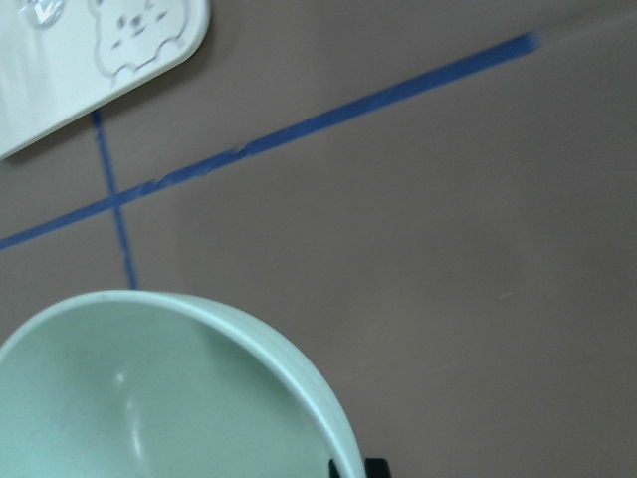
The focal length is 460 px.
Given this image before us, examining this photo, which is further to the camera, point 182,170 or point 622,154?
point 182,170

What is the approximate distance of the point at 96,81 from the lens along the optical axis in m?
0.373

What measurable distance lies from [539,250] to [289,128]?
0.162m

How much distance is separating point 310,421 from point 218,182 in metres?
0.196

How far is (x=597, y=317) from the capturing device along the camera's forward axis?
0.719 ft

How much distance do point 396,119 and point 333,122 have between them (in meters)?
0.039

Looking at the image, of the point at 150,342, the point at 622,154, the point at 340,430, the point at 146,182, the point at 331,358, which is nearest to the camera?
the point at 340,430

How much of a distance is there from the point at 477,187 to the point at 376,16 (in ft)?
0.368

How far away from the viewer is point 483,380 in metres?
0.247

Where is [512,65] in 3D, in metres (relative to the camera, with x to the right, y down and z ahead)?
(0.096, -0.086, 0.229)

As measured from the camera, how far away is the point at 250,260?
31.4 centimetres

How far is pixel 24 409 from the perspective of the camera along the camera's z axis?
0.171 meters

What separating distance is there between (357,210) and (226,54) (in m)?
0.143

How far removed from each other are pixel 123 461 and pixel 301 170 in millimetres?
182

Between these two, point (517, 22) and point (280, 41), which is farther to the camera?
point (280, 41)

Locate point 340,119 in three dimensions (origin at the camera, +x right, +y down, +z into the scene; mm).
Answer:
(13, -71, 274)

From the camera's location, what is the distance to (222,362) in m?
0.180

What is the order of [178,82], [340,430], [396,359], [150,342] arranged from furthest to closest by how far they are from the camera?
[178,82]
[396,359]
[150,342]
[340,430]

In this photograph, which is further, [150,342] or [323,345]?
[323,345]

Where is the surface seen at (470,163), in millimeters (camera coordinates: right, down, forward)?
(79, -39, 242)

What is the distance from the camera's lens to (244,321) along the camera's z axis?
0.176 meters

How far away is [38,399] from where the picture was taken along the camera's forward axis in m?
0.174

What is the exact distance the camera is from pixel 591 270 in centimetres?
21.9
